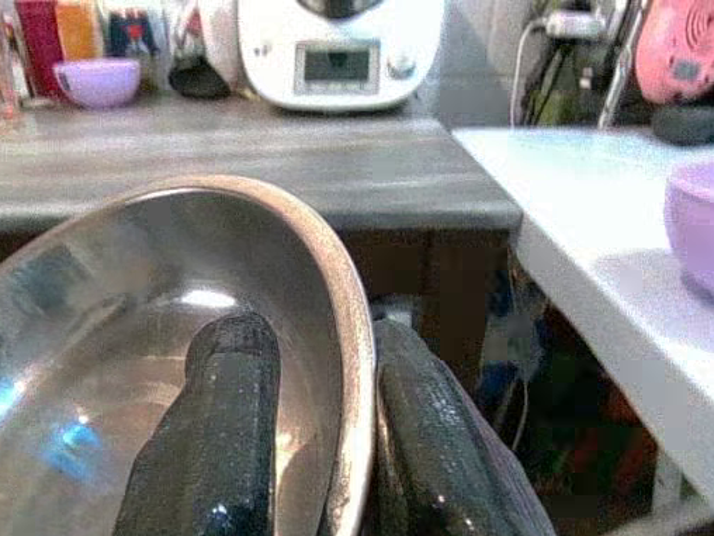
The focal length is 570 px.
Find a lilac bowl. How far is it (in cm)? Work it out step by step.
Location: (96, 83)
Edges: (59, 83), (138, 83)
Size in pixels = 138 - 59 = 79 px
Physical size ≈ 12.0 cm
Depth = focal length × physical size / size in pixels = 570 × 12.0 / 79 = 86.6 cm
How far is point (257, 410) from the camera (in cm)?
7.2
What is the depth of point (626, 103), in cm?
72.5
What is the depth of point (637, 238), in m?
0.403
